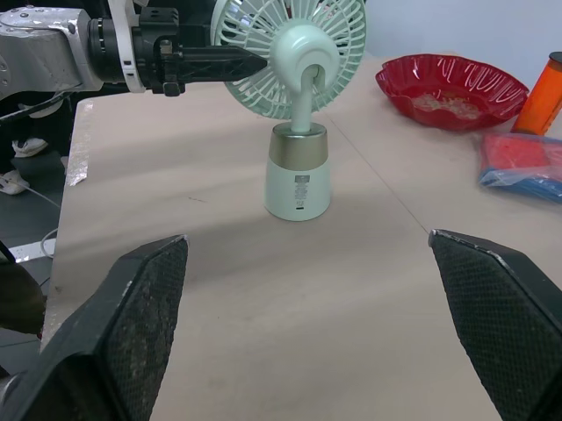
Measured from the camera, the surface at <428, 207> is 40 centimetres away.
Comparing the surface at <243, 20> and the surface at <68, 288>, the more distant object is the surface at <68, 288>.
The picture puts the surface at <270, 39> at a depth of 29 centimetres.
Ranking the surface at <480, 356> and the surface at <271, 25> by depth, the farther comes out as the surface at <271, 25>.
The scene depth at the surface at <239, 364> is 27 centimetres.
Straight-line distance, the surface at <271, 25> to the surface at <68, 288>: 30 centimetres.
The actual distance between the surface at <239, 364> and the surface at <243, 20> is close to 27 centimetres.
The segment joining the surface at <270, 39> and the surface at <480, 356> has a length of 28 centimetres.
